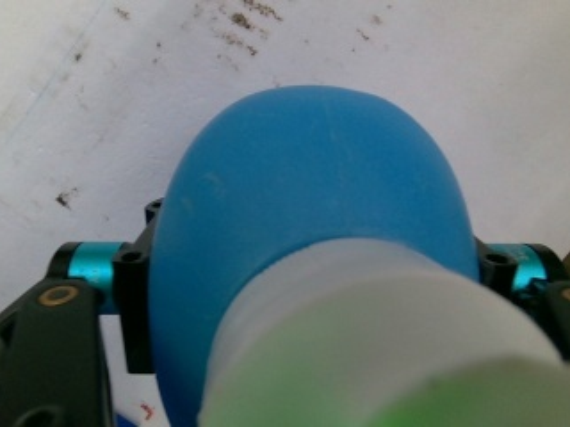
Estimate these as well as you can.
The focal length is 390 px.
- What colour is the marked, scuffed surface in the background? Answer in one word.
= White
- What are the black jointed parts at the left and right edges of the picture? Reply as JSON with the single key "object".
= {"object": "gripper fingers"}
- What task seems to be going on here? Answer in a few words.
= Grasping a bottle
- I'd like the distance from the camera to the surface at (114,148). (in cm)
= 20.1
- Is the blue bottle near (312,205) nearer to the point the photo was taken from than the surface at (241,91)?
= yes
